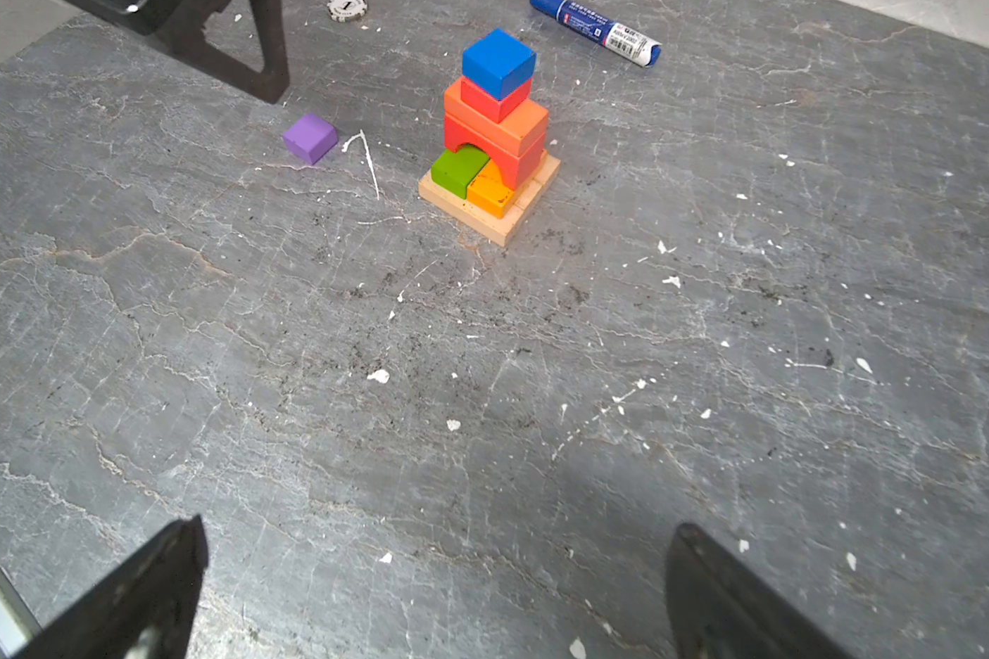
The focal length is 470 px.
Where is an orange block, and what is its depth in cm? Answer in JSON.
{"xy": [521, 133], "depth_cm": 27.8}
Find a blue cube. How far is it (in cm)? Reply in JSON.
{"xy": [498, 59], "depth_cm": 26.4}
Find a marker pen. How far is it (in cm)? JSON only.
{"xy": [620, 39], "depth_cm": 40.3}
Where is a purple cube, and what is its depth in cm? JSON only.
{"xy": [310, 136], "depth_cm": 36.4}
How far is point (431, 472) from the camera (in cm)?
26.1
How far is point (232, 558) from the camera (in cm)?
24.6
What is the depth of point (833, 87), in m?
0.387
